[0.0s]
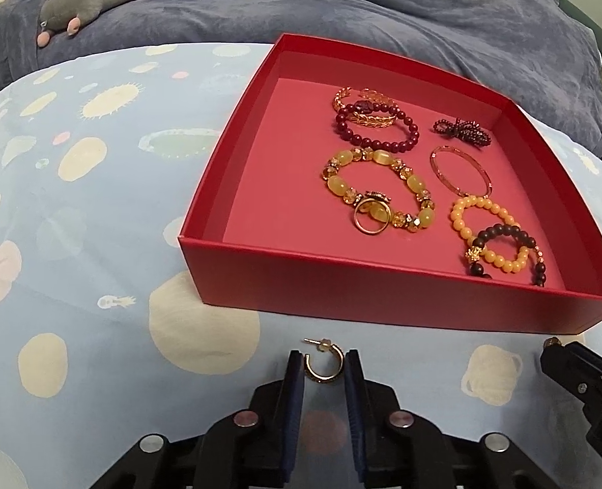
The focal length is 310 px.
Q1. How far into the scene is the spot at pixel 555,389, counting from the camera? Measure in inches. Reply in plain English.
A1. Maybe 4.9 in.

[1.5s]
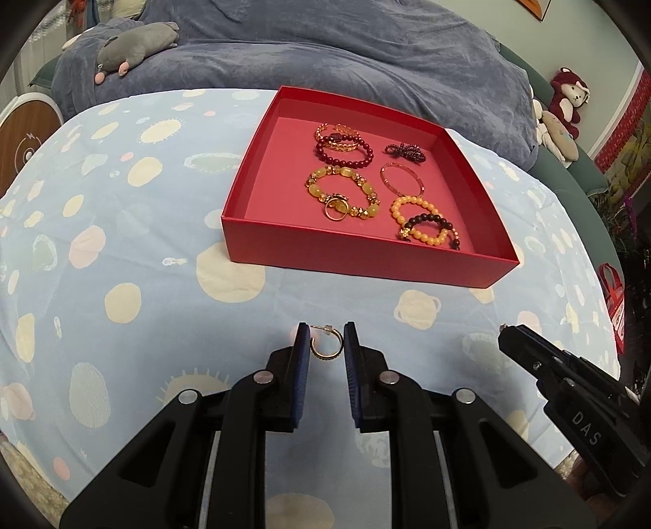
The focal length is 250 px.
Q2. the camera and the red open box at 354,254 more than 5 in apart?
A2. yes

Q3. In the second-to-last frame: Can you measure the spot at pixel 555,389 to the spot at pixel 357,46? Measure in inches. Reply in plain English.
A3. Roughly 12.1 in.

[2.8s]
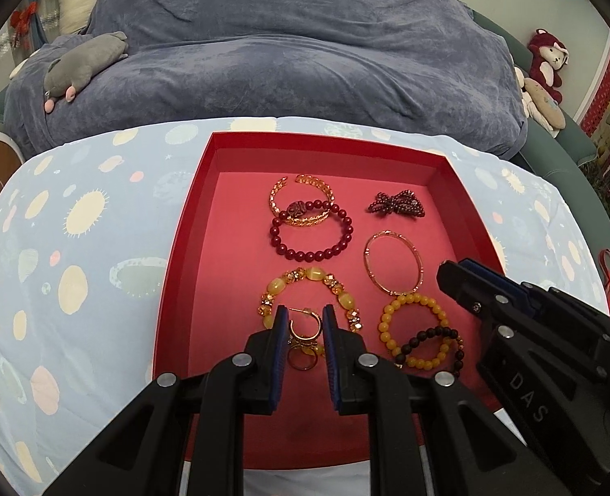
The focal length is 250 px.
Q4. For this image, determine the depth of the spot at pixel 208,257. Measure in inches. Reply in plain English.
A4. Roughly 7.4 in.

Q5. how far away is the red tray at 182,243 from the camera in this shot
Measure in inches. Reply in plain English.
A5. Its depth is about 5.8 in.

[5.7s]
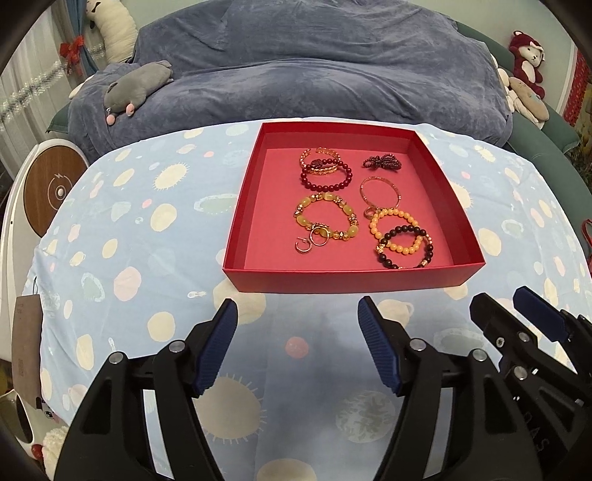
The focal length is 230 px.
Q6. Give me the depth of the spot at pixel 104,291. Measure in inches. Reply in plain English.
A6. 8.3 in, roughly.

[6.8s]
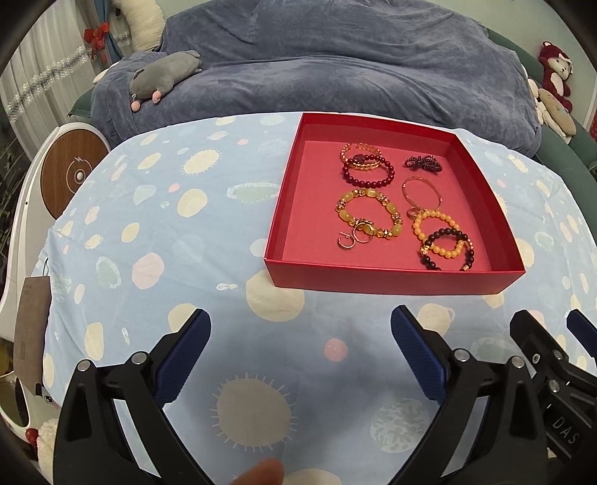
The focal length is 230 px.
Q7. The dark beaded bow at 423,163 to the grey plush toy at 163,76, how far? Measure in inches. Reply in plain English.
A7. The distance is about 42.7 in.

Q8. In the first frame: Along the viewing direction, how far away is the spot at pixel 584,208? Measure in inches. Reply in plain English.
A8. 6.1 in from the camera.

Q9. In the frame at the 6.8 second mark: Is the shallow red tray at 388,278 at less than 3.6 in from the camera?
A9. no

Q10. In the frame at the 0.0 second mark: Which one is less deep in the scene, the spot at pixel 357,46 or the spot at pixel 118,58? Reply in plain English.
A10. The spot at pixel 357,46 is nearer the lens.

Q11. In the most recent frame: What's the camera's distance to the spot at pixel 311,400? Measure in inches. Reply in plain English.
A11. Close to 5.7 in.

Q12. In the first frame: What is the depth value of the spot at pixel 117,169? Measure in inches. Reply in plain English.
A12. Estimated at 7.2 in.

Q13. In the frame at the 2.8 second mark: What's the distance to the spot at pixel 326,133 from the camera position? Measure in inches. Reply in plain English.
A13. Around 11.8 in.

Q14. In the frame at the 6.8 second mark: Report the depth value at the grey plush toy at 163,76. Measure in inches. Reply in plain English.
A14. Roughly 27.2 in.

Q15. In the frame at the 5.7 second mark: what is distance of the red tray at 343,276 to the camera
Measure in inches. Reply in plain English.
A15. That's 6.8 in.

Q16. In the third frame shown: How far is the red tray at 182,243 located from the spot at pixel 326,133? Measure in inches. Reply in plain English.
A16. Straight line: 9.2 in.

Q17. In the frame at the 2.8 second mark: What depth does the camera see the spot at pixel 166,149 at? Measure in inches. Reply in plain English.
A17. I'd say 10.1 in.

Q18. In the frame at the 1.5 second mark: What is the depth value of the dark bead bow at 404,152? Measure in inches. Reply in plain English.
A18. 11.8 in.

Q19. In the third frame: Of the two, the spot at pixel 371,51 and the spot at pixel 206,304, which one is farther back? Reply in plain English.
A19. That's the spot at pixel 371,51.

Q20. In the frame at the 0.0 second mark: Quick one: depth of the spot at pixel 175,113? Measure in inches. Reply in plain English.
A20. Looks like 8.9 in.

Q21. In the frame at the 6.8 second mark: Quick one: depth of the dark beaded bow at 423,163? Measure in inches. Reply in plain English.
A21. About 11.0 in.

